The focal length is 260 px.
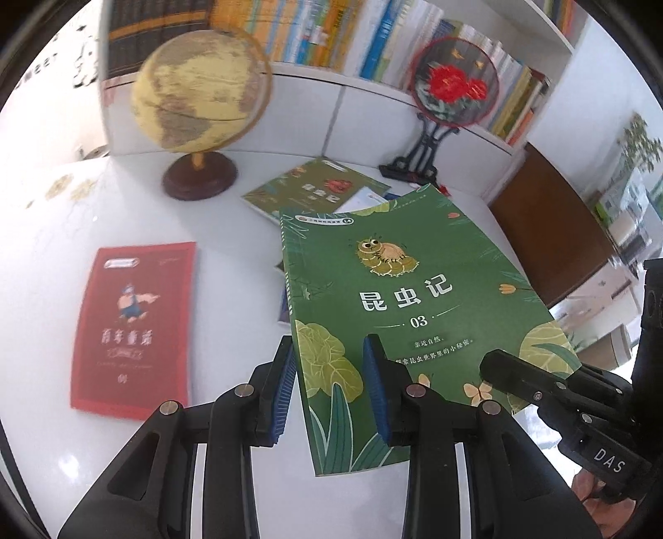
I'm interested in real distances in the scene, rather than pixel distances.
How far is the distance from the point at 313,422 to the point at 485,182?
721mm

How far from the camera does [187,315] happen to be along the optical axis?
24.2 centimetres

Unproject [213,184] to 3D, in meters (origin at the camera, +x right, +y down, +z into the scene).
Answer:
(-0.184, -0.143, 0.357)

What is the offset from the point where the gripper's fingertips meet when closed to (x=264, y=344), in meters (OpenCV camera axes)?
(-0.068, 0.038, 0.127)

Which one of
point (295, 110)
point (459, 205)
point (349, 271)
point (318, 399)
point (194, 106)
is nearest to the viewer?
point (318, 399)

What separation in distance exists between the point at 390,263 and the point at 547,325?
0.387 ft

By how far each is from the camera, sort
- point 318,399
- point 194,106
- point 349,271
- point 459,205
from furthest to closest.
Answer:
point 459,205, point 194,106, point 349,271, point 318,399

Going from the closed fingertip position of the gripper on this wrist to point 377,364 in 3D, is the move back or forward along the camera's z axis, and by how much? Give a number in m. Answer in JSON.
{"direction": "back", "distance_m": 0.042}

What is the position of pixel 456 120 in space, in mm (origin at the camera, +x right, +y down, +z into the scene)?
(262, -320, 408)

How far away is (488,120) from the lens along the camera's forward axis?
457 mm

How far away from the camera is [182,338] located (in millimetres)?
228

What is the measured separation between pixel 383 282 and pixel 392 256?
3.0cm

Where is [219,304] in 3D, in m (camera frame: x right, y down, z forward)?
(-0.124, 0.032, 0.268)

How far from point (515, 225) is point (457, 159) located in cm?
23.5

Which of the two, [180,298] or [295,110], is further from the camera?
[295,110]

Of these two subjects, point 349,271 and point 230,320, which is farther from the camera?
point 230,320

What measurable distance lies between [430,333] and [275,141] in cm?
46.2

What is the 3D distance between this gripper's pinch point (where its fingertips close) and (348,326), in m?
0.01

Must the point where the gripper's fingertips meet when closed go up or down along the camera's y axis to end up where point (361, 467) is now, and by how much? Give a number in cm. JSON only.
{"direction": "down", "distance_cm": 4.1}

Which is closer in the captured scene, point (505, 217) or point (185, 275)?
point (185, 275)

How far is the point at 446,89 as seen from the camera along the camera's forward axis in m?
0.35

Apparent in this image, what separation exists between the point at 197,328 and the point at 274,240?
15.7 centimetres

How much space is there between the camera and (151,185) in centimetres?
34.1

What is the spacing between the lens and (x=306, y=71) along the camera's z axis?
1.099 feet

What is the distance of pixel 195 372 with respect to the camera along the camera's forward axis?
0.715 feet

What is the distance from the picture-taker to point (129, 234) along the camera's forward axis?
0.28m

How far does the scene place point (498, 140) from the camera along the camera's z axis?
46.4cm
